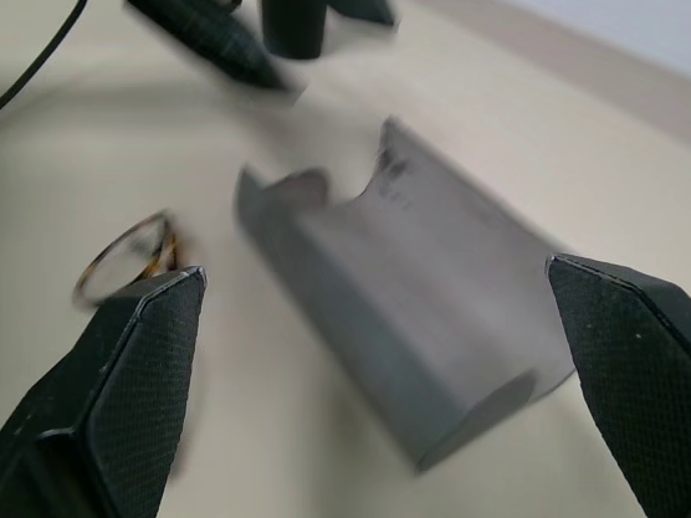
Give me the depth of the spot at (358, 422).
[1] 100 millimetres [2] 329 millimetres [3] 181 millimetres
3
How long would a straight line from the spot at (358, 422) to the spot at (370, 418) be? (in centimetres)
0.5 centimetres
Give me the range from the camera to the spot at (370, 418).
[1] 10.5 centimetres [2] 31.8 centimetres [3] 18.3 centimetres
3
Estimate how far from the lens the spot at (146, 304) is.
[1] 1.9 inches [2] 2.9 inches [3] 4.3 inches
2
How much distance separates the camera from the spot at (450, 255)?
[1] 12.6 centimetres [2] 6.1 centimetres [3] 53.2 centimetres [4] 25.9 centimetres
4
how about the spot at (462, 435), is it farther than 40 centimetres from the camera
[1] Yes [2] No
2
